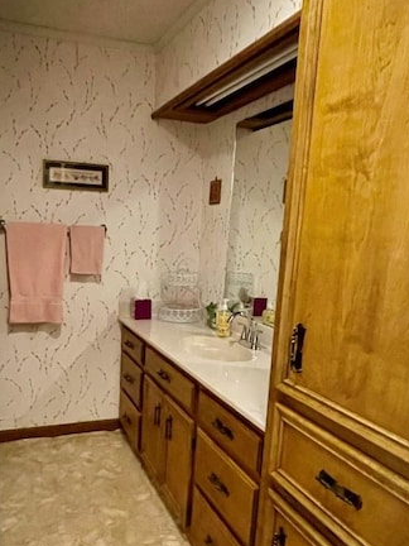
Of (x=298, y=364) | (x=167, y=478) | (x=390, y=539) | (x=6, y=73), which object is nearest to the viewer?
(x=390, y=539)

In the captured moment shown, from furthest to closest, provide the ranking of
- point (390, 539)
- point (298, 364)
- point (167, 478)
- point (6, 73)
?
1. point (6, 73)
2. point (167, 478)
3. point (298, 364)
4. point (390, 539)

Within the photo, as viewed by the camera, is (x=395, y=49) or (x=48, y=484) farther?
(x=48, y=484)

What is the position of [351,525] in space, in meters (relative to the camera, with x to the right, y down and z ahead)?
(0.32, 0.56, 1.04)

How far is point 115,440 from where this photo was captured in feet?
9.68

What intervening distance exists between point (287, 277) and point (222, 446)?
2.46 feet

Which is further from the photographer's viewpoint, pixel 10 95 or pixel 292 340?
pixel 10 95

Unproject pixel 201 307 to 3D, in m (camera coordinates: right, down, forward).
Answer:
(-0.04, 0.24, 3.08)

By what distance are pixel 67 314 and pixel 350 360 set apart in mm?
2182

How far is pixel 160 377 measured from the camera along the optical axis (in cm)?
231

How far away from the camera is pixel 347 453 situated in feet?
3.44

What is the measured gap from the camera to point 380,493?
0.97 metres

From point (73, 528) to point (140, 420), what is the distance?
74 centimetres

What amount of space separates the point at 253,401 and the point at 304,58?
1.05 meters

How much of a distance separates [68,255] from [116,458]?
1.30 metres

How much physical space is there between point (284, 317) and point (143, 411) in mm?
1581

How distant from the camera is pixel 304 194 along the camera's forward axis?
1254 millimetres

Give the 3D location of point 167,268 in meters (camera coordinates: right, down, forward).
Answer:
(-0.28, -0.02, 3.15)

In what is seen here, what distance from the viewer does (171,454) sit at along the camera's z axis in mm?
2170

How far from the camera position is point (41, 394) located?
284cm

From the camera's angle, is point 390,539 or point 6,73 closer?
point 390,539

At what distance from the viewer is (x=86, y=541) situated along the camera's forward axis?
1.94m

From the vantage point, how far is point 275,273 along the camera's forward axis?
2.40 meters
